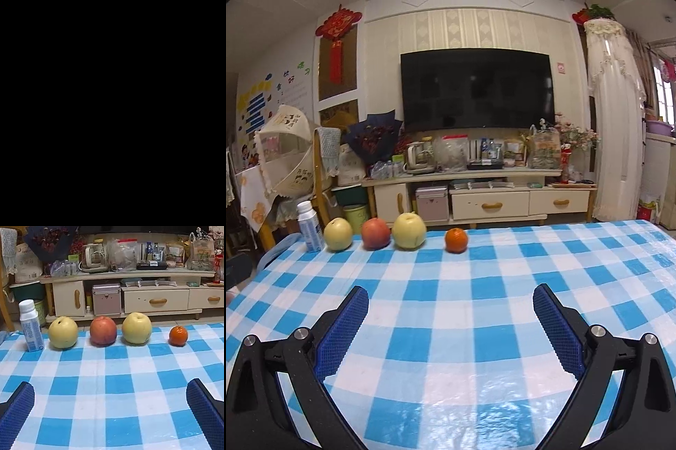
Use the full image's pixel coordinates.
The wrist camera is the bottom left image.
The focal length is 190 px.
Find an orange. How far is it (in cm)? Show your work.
Position in the image: (178, 336)
Edge pixels: (178, 325), (178, 346)
Apparent span = 346 - 325 = 21 px
Actual span ≈ 5.5 cm
Distance from the camera = focal length · actual span / apparent span = 190 · 5.5 / 21 = 49.8 cm
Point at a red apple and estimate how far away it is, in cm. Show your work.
Position in the image: (103, 331)
Edge pixels: (103, 316), (103, 346)
Apparent span = 346 - 316 = 30 px
Actual span ≈ 8.0 cm
Distance from the camera = focal length · actual span / apparent span = 190 · 8.0 / 30 = 50.7 cm
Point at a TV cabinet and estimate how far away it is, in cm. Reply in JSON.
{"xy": [137, 291], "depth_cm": 144.4}
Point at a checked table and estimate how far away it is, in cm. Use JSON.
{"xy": [113, 406], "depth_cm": 31.8}
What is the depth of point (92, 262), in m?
1.403
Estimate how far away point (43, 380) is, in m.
0.383
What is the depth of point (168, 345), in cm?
48.2
